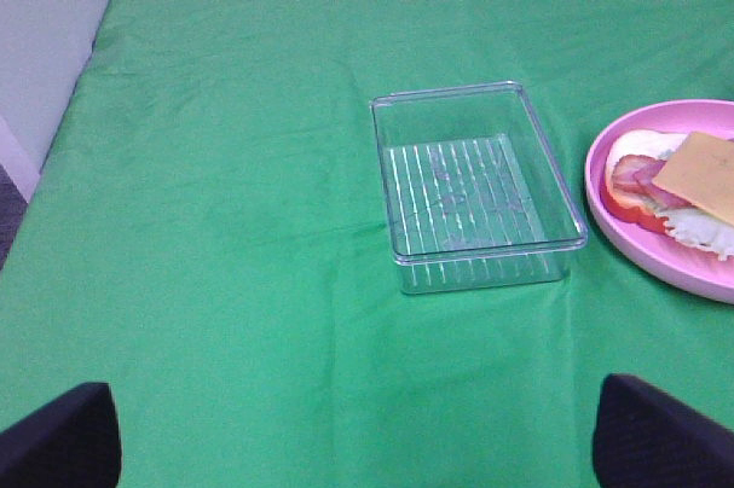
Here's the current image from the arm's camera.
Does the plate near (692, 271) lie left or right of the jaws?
right
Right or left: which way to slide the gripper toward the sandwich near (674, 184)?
right
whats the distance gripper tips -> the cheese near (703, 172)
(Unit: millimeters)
about 420 mm
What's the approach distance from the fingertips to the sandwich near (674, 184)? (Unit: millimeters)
about 325 mm
